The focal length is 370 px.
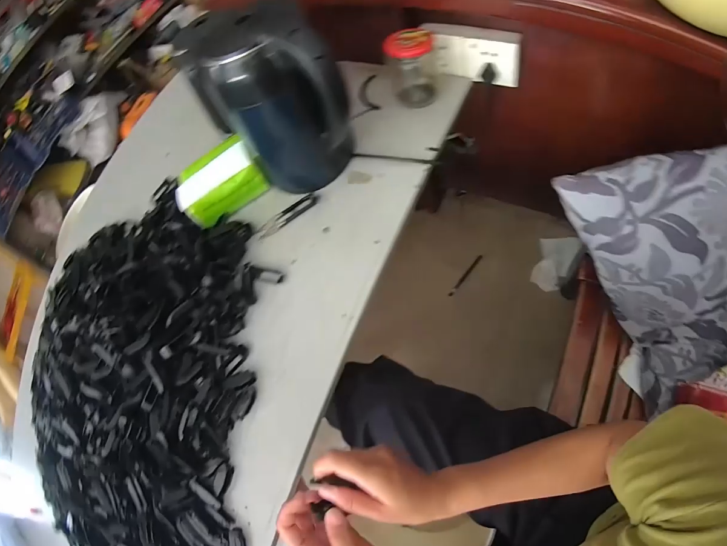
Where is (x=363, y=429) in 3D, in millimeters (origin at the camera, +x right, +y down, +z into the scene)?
(-8, 195, 441)

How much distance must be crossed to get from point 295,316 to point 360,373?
114 mm

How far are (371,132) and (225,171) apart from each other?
0.751 ft

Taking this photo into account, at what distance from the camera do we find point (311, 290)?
468 millimetres

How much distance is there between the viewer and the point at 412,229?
1.08m

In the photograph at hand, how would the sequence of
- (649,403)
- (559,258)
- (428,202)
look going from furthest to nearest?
(428,202) > (559,258) > (649,403)

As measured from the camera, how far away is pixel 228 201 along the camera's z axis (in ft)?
1.69

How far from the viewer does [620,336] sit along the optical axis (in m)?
0.54

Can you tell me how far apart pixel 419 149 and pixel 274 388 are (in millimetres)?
375

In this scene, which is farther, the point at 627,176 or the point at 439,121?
the point at 439,121

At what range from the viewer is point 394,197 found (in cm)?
48.8

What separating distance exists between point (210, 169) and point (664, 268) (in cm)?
63.9

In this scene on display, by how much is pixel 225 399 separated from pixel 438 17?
0.64 m

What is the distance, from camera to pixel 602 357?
0.54 m

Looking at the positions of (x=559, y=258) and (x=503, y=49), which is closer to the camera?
(x=503, y=49)

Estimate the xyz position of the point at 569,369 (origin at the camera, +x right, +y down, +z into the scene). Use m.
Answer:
(0.345, 0.176, 0.559)

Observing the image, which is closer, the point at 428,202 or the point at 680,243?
the point at 680,243

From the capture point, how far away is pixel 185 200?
49.4 centimetres

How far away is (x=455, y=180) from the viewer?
108.0 cm

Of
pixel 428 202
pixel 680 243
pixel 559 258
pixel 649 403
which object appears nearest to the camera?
pixel 680 243

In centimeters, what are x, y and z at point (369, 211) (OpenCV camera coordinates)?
(0.8, -8.1, 49.1)

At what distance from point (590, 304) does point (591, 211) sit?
0.26 metres

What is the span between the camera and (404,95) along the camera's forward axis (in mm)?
545
